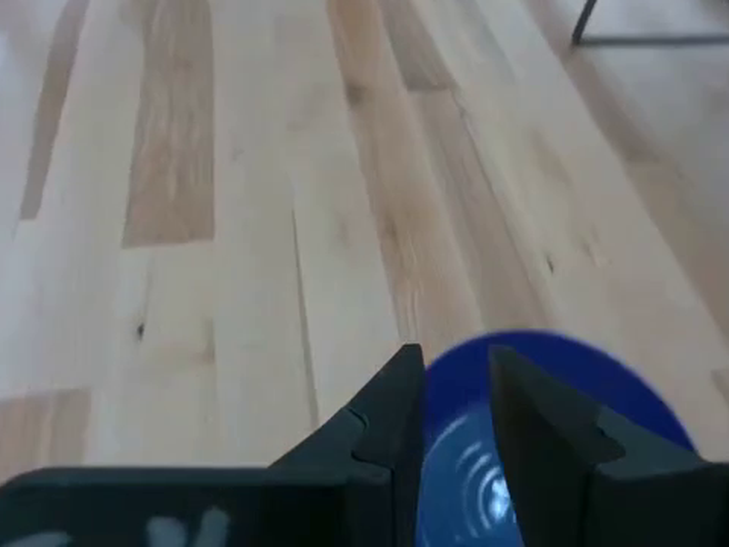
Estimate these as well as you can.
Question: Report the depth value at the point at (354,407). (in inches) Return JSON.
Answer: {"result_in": 2.9}

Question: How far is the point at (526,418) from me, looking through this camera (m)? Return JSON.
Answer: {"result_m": 0.078}

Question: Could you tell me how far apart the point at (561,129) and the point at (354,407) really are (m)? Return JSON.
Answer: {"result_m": 0.324}

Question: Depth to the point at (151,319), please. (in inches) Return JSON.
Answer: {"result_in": 9.7}

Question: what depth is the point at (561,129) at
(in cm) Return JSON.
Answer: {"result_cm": 33.9}

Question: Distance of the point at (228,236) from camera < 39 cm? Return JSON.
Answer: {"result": true}

